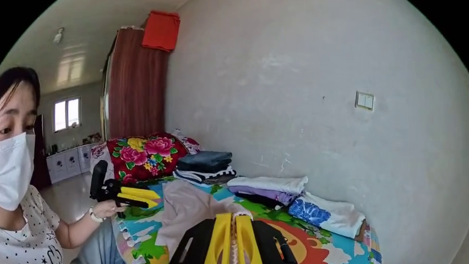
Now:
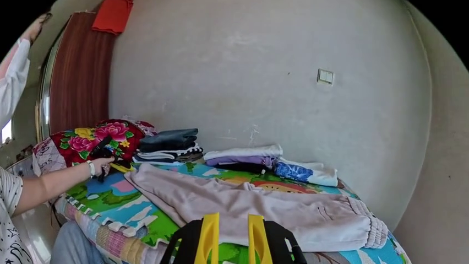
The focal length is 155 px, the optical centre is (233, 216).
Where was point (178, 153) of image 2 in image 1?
[206, 176]
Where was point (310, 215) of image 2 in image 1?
out of view
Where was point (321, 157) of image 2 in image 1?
[354, 198]
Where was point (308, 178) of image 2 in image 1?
[321, 224]
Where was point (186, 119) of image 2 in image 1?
[225, 142]
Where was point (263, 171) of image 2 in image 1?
[278, 207]
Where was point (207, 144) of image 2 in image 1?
[241, 168]
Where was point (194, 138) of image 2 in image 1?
[228, 161]
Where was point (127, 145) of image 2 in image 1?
[170, 160]
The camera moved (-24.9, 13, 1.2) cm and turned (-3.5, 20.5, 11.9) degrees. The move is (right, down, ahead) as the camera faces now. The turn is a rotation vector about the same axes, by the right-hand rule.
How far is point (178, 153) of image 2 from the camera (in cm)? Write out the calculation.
Match in image 1: (206, 176)
Lens distortion: too large to triangulate
Depth by eye ≈ 85.8 cm
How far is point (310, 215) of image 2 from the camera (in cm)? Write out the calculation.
Match in image 1: out of view, so can't triangulate
Depth by eye ≈ 40.6 cm
